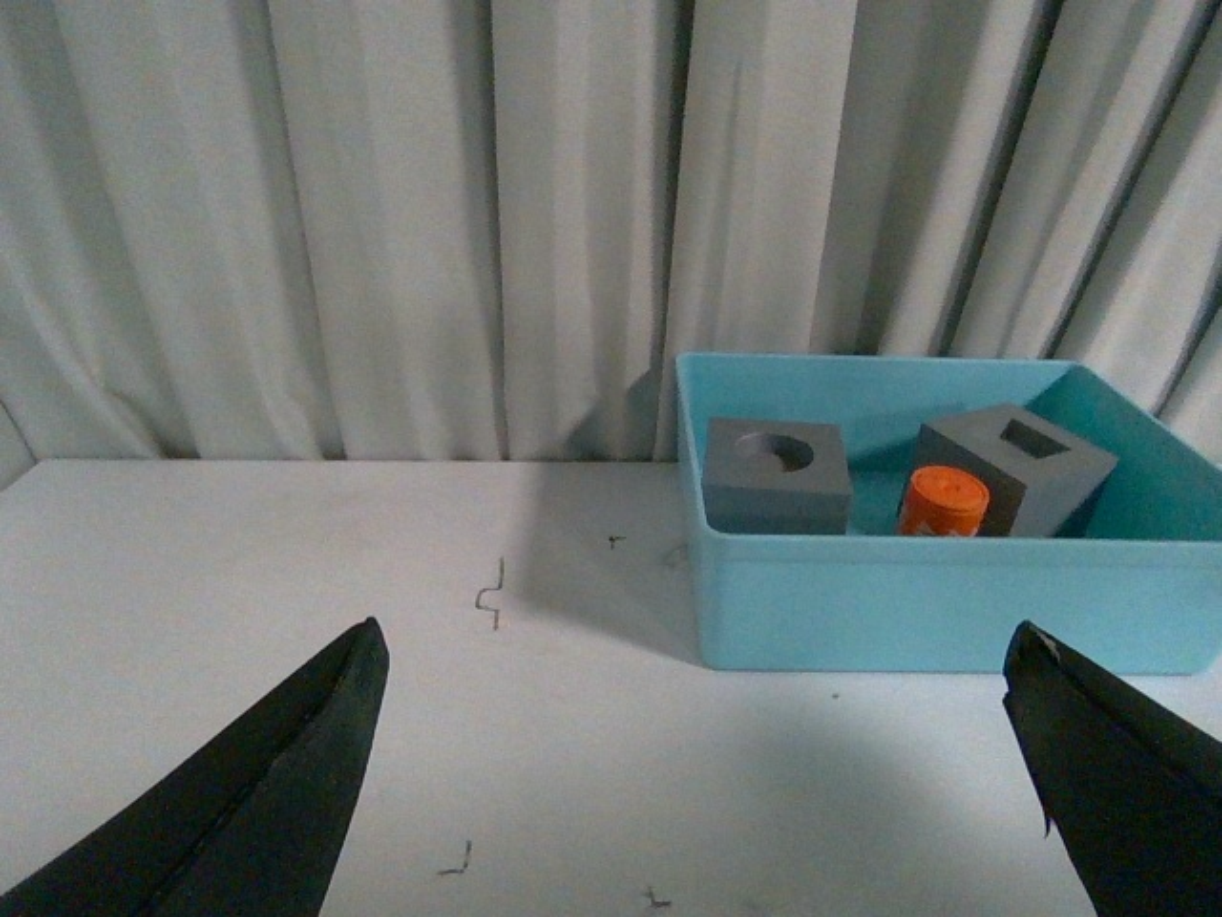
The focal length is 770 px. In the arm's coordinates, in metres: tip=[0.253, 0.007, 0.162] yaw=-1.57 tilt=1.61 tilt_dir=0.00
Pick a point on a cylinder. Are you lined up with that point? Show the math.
Cylinder: pixel (940, 501)
Spot straight below the gripper: below the image
Offset right in the image ≈ 0.194 m
Offset up in the image ≈ 0.311 m
Image right, in the arm's axes = (cos(yaw), sin(yaw)) = (cos(-1.57), sin(-1.57)) = (0.001, -1.000)
Image up, in the arm's axes = (-sin(yaw), cos(yaw)) = (1.000, 0.001)
Move = offset right * image right + offset up * image up = 0.194 * (0.001, -1.000) + 0.311 * (1.000, 0.001) = (0.311, -0.194) m
Goal = tip + move = (0.253, 0.007) + (0.311, -0.194) = (0.564, -0.187) m
Distance to move = sqrt(0.311^2 + (-0.194)^2) = 0.367 m
Lined up (within 0.02 m)? 0.367 >= 0.02, so no
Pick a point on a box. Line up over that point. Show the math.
Box: pixel (898, 602)
Spot straight below the gripper: below the image
Offset right in the image ≈ 0.152 m
Offset up in the image ≈ 0.245 m
Image right, in the arm's axes = (cos(yaw), sin(yaw)) = (cos(-1.57), sin(-1.57)) = (0.001, -1.000)
Image up, in the arm's axes = (-sin(yaw), cos(yaw)) = (1.000, 0.001)
Move = offset right * image right + offset up * image up = 0.152 * (0.001, -1.000) + 0.245 * (1.000, 0.001) = (0.245, -0.152) m
Goal = tip + move = (0.253, 0.007) + (0.245, -0.152) = (0.498, -0.145) m
Distance to move = sqrt(0.245^2 + (-0.152)^2) = 0.288 m
Lined up before moving (within 0.02 m)? 0.288 >= 0.02, so no
